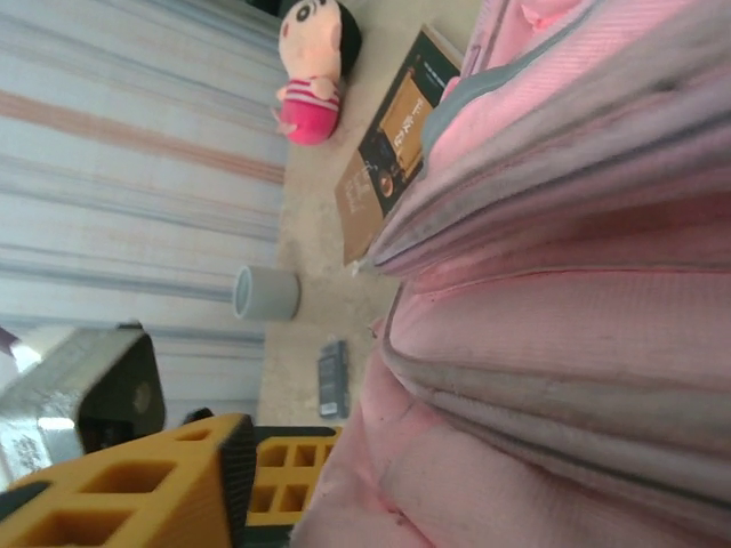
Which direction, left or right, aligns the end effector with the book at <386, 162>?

Right.

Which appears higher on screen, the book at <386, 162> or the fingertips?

The book at <386, 162>.

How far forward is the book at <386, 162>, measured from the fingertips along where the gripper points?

15 in.

